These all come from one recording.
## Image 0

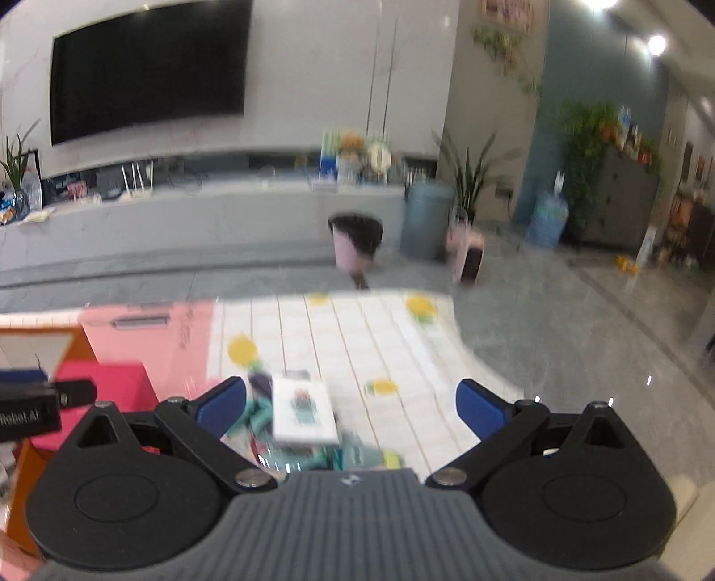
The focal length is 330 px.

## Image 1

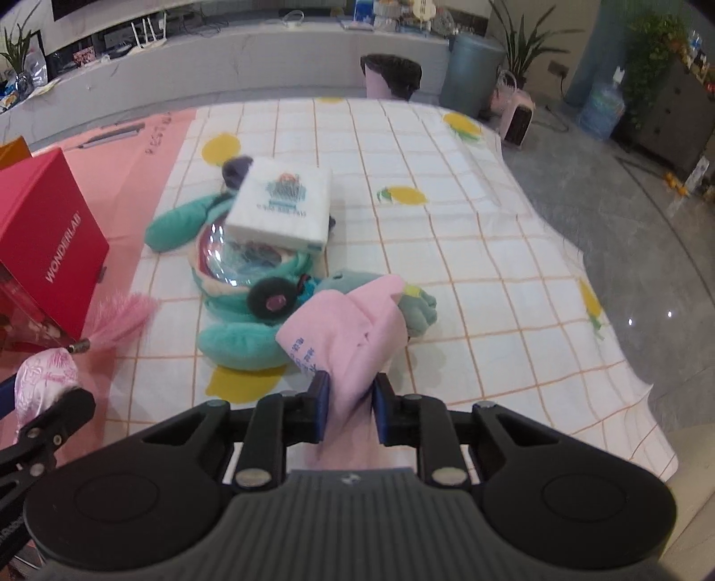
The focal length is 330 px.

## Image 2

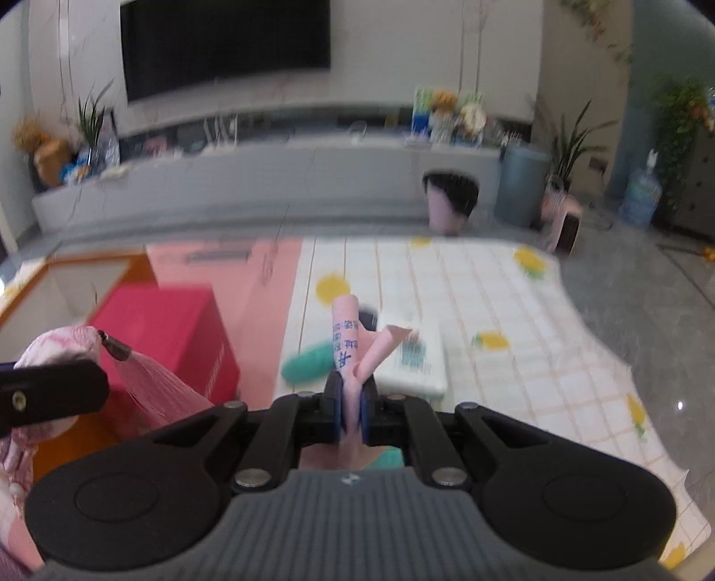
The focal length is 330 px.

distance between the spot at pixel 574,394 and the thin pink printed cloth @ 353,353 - 0.31m.
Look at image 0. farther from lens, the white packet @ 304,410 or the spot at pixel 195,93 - The spot at pixel 195,93.
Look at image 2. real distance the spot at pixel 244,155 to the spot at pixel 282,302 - 1.34m.
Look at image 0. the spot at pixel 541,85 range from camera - 1.67m.
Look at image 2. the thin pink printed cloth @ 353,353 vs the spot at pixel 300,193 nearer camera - The thin pink printed cloth @ 353,353.
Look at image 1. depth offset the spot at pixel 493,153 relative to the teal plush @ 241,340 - 0.21m.
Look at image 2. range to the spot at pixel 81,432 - 0.20m.
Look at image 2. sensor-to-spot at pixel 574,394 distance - 0.30m.
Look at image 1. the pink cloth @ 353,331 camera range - 0.13m.
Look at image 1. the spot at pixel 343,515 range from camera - 0.05m.
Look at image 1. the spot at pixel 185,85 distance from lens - 1.19m.
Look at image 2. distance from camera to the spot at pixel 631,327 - 0.92m.
